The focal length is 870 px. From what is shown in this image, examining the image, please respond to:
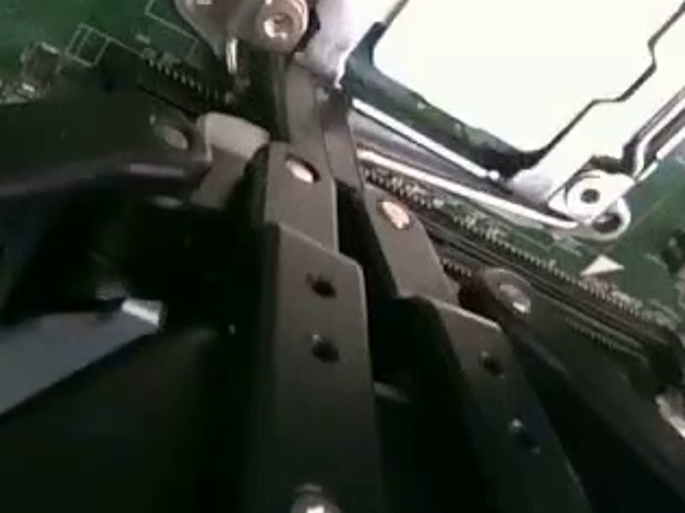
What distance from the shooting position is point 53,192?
0.093 meters

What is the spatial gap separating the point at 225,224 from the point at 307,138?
2.6 cm

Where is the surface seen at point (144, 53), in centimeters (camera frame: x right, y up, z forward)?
(-3.6, 3.7, 15.1)

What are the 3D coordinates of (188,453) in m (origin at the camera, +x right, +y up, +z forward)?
(-0.014, -0.017, 0.077)

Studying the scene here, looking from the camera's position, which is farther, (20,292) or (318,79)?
(318,79)

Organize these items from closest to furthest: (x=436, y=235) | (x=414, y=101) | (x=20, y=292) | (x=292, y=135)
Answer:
1. (x=20, y=292)
2. (x=292, y=135)
3. (x=414, y=101)
4. (x=436, y=235)

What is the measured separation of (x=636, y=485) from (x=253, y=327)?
1.95 inches

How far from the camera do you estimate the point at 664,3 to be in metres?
0.147

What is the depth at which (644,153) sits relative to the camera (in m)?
0.170

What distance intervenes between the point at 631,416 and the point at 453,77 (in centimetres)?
6.5

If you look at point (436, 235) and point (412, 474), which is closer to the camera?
point (412, 474)

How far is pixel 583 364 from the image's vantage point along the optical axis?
0.393ft

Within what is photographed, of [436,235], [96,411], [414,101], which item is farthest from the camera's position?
[436,235]

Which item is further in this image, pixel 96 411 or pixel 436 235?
pixel 436 235

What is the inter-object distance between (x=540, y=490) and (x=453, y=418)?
1.1 centimetres

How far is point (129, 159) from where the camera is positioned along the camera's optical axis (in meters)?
0.103

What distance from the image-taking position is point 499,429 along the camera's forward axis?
0.090 m

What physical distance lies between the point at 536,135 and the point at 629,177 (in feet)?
0.078

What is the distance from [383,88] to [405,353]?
0.063m

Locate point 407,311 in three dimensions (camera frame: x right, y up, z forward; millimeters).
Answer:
(8, -6, 108)

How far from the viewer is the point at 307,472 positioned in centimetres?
7.2

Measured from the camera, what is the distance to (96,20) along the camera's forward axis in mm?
146

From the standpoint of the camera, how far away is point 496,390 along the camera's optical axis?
96 millimetres
